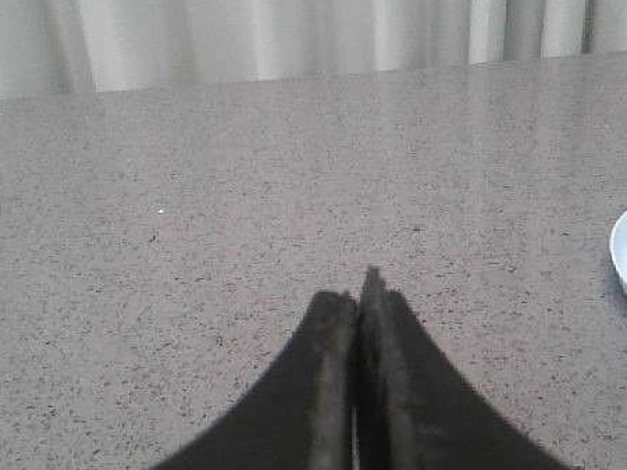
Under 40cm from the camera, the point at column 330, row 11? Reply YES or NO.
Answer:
NO
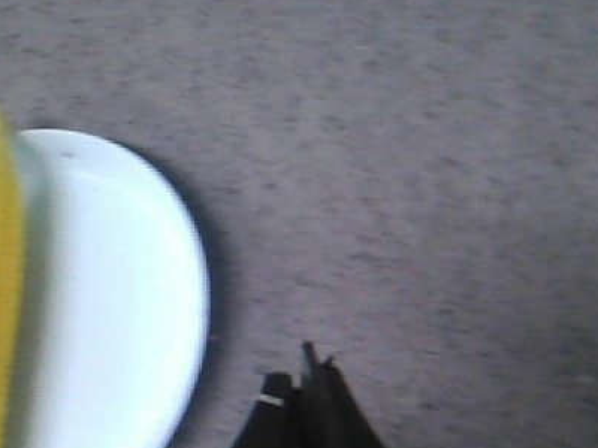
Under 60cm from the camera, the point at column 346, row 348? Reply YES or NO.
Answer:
YES
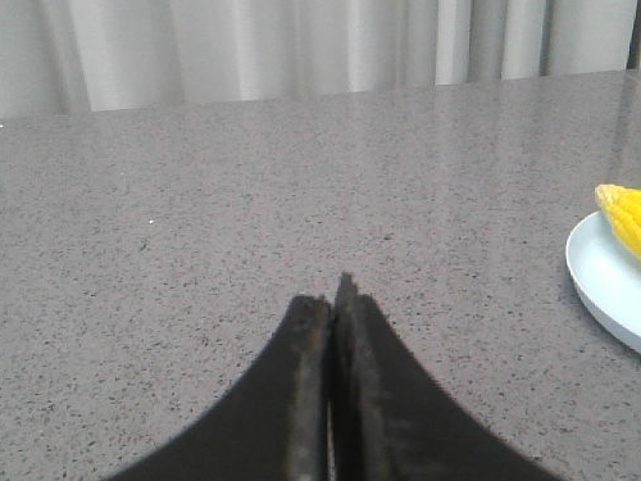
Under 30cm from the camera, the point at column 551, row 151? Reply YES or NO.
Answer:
NO
